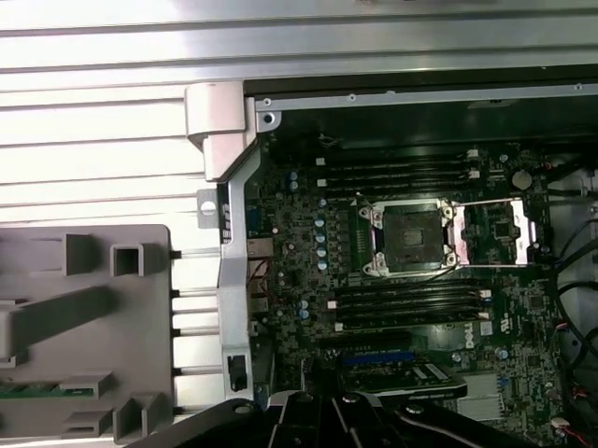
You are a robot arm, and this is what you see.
- Could you estimate how far the point at (491,155) is from the camera, in cm? Round it. Tell me briefly.
- Its depth is about 37 centimeters.
- please estimate depth for the point at (60,340)
Answer in cm. Round it. Tell me briefly.
- The camera is 37 centimeters from the point at (60,340).
- What's the spatial distance between the point at (441,293) and the point at (62,363), in cm? Round it. Tell me briefly.
- My estimate is 38 centimeters.
- Let me know the depth of the point at (308,252). Answer in cm. Round it. Tell me briefly.
- 36 centimeters, roughly.
- Please estimate how far the point at (491,155) lies from the point at (60,340). Answer in cm. Round it. Tell me briefly.
- The distance is about 47 centimeters.
- Tell me how far it is between the point at (308,252) and the point at (156,234). Answer in cm. Round it. Tell me briefly.
- roughly 15 centimeters
- I'd like the distance from the camera to the point at (441,293). Answer in cm. Round it. Tell me briefly.
- Depth: 36 centimeters.
